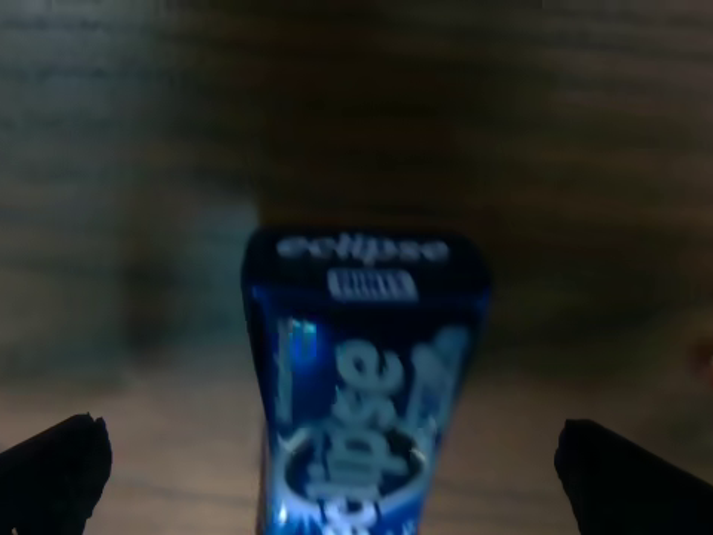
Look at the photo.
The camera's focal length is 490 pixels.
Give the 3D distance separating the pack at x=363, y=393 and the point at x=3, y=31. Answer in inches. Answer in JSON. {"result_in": 3}
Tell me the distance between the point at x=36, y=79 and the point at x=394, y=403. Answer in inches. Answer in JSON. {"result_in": 3}
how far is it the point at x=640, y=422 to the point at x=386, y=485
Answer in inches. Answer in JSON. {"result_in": 3}
